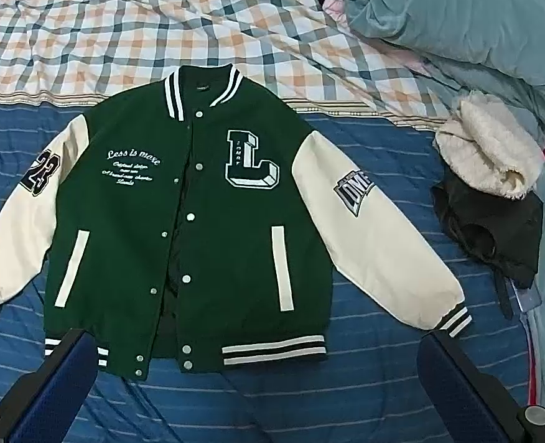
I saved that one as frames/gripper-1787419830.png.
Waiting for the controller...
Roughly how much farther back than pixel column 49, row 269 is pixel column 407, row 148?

164 millimetres

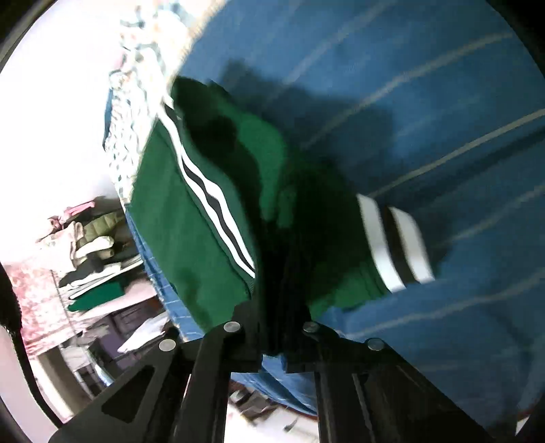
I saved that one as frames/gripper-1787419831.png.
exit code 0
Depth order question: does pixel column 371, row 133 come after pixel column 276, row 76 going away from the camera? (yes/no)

no

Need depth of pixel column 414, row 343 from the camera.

140 millimetres

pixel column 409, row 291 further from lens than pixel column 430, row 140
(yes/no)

yes

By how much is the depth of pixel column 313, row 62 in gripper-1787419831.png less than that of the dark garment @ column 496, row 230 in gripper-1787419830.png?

509 millimetres

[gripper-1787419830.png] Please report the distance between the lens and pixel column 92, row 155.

730 millimetres

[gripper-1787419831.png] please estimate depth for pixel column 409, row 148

108 millimetres

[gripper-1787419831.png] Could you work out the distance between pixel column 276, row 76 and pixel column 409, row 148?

128 millimetres

